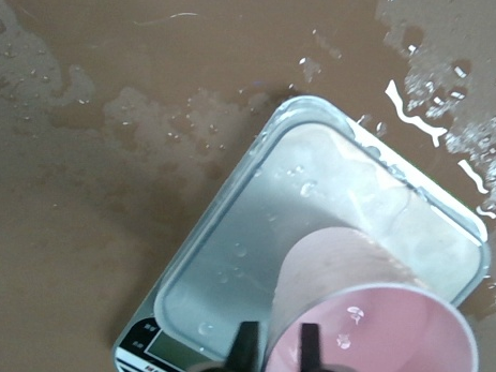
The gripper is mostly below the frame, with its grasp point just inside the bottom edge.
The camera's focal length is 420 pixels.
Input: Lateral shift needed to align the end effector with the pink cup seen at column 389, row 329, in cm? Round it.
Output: Something like 5 centimetres right.
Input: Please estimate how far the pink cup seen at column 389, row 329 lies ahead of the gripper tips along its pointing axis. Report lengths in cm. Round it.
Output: The pink cup seen at column 389, row 329: 4 centimetres.
